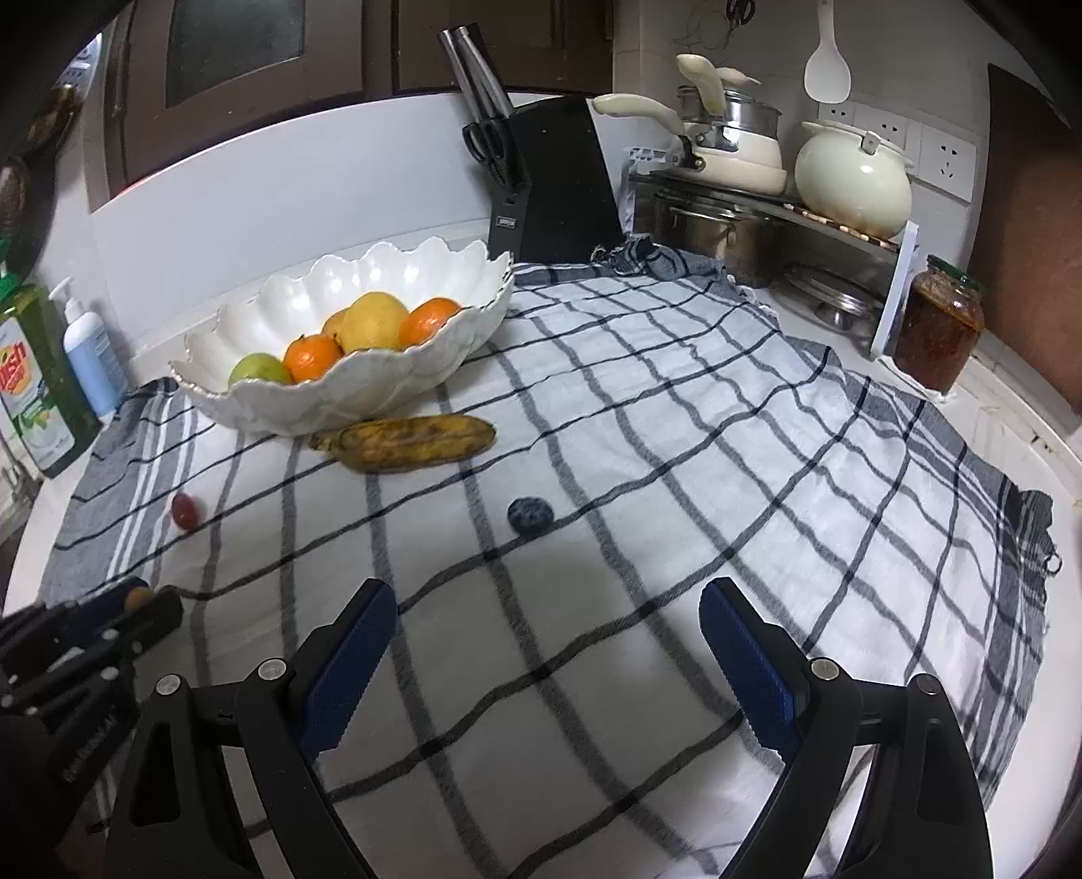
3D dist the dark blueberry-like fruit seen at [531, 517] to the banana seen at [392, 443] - 8.5 centimeters
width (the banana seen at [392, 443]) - 2.8 centimeters
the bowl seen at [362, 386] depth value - 20.0 centimeters
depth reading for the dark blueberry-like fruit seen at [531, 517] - 18.9 centimeters
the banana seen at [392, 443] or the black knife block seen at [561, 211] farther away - The black knife block
